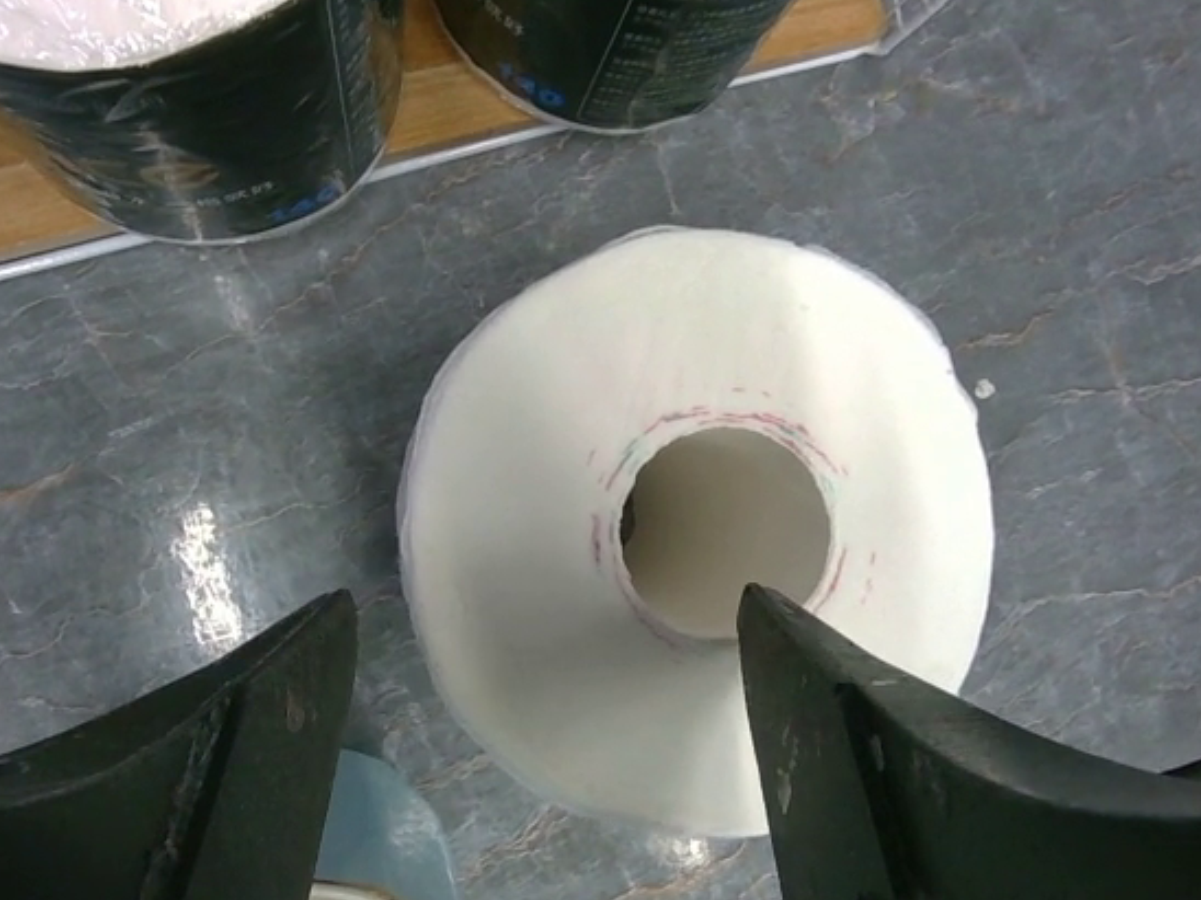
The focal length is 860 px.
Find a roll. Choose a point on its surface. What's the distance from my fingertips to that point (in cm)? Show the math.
Where the fingertips would meet: pixel (545, 611), depth ≈ 14.9 cm
Roll: pixel (702, 414), depth ≈ 14.8 cm
Ahead = object depth - fingertip depth = 14.8 - 14.9 = -0.1 cm
Right of the fingertips ≈ 2.7 cm
Down from the fingertips ≈ -3.4 cm
Total distance = √(ahead² + right² + down²) = √((-0.1)² + 2.7² + (-3.4)²) = 4.3 cm
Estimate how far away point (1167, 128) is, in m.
0.300
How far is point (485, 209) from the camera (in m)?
0.254
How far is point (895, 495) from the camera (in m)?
0.155
